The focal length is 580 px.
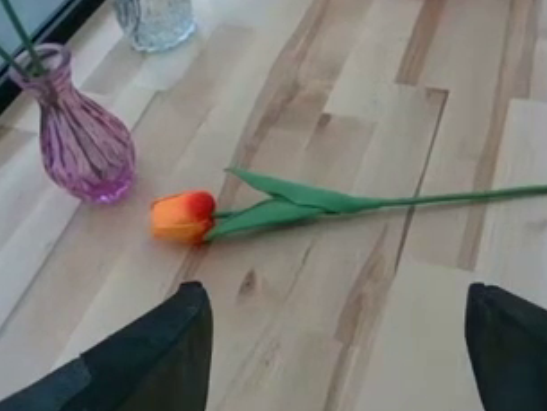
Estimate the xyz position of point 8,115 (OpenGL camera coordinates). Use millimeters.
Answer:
(-227, 77, -502)

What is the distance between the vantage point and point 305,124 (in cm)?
43.7

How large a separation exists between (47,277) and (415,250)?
239 mm

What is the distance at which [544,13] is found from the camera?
475 mm

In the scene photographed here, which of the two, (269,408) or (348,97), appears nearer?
(269,408)

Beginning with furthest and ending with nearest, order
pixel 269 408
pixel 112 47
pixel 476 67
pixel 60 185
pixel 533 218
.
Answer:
pixel 112 47 > pixel 476 67 > pixel 60 185 > pixel 533 218 > pixel 269 408

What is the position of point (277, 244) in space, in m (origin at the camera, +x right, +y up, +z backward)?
(0.003, -0.025, -0.373)

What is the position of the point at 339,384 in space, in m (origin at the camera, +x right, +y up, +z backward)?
(0.036, -0.096, -0.310)

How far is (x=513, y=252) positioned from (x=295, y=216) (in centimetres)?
13.5

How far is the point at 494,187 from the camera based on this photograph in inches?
14.75

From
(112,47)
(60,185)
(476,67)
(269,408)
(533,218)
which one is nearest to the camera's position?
(269,408)

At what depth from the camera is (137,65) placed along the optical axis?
51.8 centimetres

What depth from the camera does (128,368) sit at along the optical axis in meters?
0.07

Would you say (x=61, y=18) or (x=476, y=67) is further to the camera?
(x=61, y=18)

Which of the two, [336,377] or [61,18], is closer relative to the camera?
[336,377]

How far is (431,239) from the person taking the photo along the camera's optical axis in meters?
0.36

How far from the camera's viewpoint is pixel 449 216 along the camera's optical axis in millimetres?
366

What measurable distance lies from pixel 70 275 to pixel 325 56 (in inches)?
10.43

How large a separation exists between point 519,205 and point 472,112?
0.292 feet

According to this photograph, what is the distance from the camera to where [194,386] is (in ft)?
0.30

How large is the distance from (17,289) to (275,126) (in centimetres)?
21.3

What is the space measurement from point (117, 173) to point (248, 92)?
0.432 ft

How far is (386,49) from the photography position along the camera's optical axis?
1.570 feet
